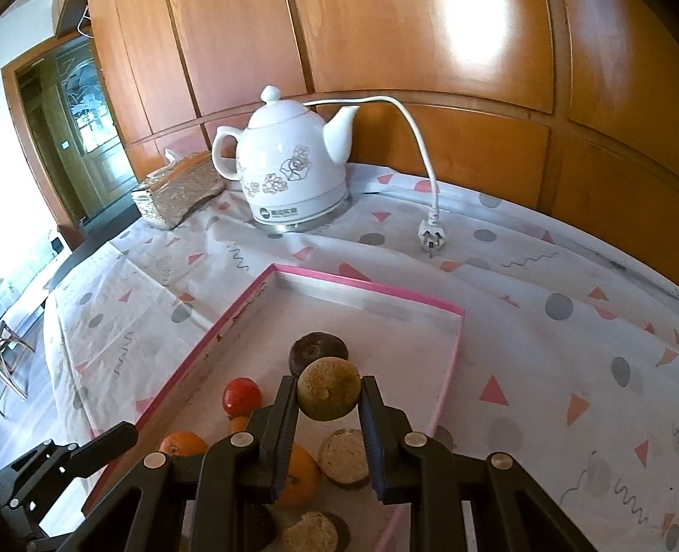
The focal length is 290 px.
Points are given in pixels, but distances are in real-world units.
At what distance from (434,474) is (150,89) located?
1065mm

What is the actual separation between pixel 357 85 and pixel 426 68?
0.113m

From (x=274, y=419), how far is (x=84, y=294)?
0.529 meters

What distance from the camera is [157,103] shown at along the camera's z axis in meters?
0.658

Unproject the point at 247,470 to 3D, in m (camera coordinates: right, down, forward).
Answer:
(-0.025, 0.052, 0.063)

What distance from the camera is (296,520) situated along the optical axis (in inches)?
5.10

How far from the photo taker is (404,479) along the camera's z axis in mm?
62

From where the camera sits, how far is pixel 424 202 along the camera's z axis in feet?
1.270

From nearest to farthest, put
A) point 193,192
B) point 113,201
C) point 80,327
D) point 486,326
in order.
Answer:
1. point 486,326
2. point 80,327
3. point 193,192
4. point 113,201

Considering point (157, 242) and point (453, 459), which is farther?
point (157, 242)

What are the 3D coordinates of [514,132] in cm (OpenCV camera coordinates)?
(22.4, -19.0, 29.1)

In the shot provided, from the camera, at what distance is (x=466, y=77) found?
0.919 ft

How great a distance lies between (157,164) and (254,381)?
108.2 cm

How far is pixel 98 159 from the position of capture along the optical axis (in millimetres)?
2532

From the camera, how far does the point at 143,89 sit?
2.130ft

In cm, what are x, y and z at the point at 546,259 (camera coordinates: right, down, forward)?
(24.3, -2.6, 27.9)

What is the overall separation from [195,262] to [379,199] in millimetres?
280

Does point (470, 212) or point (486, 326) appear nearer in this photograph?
point (486, 326)

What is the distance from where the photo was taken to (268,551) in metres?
0.112

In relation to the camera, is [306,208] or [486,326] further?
[306,208]

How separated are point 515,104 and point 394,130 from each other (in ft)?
0.607

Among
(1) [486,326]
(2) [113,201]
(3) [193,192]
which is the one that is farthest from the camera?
(2) [113,201]

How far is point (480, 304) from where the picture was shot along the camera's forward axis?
0.236 meters
